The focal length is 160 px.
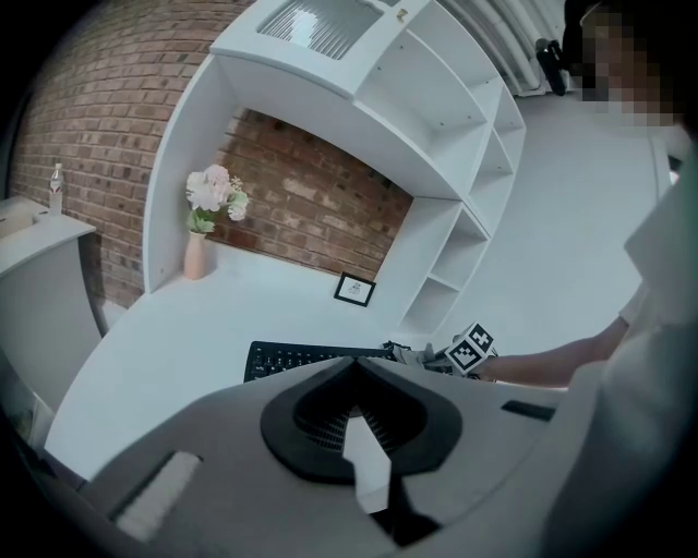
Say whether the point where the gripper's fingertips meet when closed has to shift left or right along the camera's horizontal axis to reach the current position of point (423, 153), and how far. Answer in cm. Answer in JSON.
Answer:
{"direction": "right", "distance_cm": 16.0}

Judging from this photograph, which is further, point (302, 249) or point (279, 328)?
point (302, 249)

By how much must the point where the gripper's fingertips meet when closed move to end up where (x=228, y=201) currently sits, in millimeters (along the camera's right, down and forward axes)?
(-284, -223, 186)

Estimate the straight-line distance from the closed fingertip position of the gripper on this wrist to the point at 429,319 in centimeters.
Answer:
72.8

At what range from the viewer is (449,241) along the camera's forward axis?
2.363 feet

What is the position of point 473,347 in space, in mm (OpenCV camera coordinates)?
(240, 139, 270)

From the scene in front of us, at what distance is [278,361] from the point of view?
26.2 cm

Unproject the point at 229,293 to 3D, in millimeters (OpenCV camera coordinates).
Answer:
(-333, 45, 384)

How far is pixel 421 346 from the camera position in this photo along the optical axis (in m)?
0.569

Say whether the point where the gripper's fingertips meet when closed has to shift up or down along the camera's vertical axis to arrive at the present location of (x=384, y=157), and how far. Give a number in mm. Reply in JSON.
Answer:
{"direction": "up", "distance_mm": 396}

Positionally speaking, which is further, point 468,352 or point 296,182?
point 296,182

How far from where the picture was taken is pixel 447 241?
0.731 metres

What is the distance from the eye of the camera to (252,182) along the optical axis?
0.463 meters

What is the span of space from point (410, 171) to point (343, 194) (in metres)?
0.269

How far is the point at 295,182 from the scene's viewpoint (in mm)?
515

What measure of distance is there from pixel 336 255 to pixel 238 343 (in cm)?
50.4

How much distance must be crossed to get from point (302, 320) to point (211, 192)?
0.374m

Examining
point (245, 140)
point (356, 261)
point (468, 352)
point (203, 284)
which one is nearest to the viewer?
point (468, 352)

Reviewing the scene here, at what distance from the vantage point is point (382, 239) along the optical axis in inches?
29.19

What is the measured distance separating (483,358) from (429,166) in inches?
17.74

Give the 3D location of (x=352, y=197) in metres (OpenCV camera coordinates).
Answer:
(0.000, -0.313, 0.611)

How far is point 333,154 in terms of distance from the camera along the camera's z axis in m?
0.513

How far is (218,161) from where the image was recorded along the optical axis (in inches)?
15.25

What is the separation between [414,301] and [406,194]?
0.526m

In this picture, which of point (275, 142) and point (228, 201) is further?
point (275, 142)

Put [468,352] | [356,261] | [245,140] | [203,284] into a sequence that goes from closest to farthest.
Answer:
[468,352], [203,284], [245,140], [356,261]

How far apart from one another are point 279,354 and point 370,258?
1.909 ft
